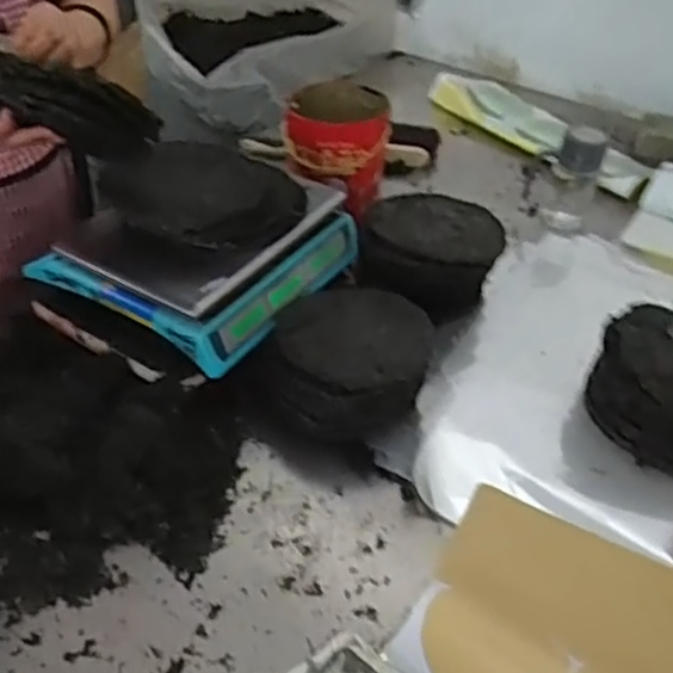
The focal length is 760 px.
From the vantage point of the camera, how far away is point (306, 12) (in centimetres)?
196.4

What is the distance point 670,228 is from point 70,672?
129.7cm

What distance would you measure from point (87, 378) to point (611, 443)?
0.65 m

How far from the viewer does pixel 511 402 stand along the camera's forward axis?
1107 mm

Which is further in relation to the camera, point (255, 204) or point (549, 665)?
point (255, 204)

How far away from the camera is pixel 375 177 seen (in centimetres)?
131.3

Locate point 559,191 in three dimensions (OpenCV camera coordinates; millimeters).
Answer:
(413, -267, 1449)

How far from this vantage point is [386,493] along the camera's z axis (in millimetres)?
887

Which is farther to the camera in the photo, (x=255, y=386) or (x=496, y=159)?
(x=496, y=159)

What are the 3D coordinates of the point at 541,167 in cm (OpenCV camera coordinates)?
(38.7, -31.7, 147.8)

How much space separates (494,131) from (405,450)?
96.1 cm

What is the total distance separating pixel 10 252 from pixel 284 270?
433 millimetres

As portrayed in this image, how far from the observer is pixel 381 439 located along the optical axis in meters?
0.99

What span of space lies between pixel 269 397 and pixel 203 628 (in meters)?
0.32

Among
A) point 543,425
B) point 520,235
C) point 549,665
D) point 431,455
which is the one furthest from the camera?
point 520,235

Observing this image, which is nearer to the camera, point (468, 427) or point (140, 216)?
point (140, 216)

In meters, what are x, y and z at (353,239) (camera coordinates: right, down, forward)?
(0.024, -0.138, 1.101)

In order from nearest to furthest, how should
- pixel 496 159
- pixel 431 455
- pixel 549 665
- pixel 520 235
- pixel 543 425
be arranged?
pixel 549 665
pixel 431 455
pixel 543 425
pixel 520 235
pixel 496 159

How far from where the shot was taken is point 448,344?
1.12 meters

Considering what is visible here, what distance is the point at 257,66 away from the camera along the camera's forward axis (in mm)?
1695

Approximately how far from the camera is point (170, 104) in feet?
5.58

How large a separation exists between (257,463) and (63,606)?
27.4 centimetres

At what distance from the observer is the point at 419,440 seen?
2.981 feet
